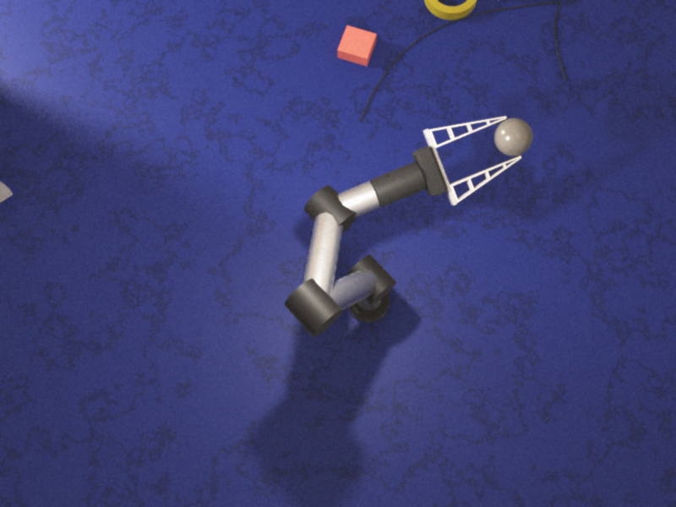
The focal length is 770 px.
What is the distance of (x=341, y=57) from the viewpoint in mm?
1513

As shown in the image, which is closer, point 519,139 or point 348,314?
point 519,139

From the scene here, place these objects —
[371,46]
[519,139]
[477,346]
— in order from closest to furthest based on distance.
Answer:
[519,139] → [477,346] → [371,46]

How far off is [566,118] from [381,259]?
1.487 ft

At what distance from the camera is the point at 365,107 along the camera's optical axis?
1.488 m

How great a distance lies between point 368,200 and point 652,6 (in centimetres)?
82.2

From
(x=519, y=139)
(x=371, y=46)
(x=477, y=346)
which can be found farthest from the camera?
(x=371, y=46)

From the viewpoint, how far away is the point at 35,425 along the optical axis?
4.374 ft

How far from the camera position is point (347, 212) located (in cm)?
112.9

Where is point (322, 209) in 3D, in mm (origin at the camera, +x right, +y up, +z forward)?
(-23, 65, 1130)

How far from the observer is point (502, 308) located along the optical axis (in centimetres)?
137.8

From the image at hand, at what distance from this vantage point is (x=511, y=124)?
1.143 metres

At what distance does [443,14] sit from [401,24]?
83 mm

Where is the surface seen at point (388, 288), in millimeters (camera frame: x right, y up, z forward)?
(78, -55, 1207)

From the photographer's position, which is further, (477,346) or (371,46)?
(371,46)

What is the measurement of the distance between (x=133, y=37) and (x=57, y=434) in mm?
775

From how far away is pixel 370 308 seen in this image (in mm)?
1322

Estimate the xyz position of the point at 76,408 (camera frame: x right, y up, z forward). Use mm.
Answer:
(-453, -269, 1340)

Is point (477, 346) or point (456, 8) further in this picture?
point (456, 8)

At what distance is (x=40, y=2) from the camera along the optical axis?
1566 mm

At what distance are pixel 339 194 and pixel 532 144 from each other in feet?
1.641

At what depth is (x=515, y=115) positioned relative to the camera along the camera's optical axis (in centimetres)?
148.1

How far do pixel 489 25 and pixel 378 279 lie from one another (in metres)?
0.646
